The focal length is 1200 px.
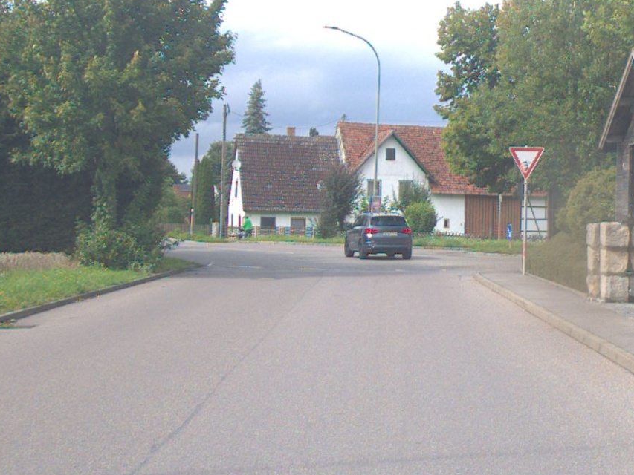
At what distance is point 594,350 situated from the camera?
541 inches

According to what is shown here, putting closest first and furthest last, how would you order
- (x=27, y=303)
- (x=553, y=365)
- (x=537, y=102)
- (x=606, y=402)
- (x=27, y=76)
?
(x=606, y=402)
(x=553, y=365)
(x=27, y=303)
(x=537, y=102)
(x=27, y=76)

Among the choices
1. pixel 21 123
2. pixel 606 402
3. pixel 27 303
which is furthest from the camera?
pixel 21 123

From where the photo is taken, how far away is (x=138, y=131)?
33.7 meters

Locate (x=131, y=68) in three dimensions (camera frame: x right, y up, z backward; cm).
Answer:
(-457, 402, -3049)

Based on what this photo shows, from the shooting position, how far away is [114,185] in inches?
1276

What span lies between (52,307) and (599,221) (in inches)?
369

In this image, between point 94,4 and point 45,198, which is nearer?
point 94,4

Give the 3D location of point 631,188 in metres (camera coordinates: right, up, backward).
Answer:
(5.36, 0.79, -20.06)

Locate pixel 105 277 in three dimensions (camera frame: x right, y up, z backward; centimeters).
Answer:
(-460, -82, -2693)

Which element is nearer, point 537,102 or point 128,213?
point 537,102

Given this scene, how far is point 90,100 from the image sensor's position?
30.9 m

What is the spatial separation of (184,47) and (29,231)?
25.2 ft

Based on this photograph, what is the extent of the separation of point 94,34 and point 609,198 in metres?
16.0

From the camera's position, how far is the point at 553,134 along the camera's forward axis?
97.6 ft

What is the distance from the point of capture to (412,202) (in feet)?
239

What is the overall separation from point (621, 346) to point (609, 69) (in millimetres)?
15762

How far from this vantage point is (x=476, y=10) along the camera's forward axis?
47.2 m

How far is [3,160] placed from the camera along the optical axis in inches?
1397

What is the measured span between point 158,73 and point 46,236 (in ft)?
23.6

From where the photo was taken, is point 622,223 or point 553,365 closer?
point 553,365

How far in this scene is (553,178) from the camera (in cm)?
3015

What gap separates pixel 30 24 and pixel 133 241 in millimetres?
6673
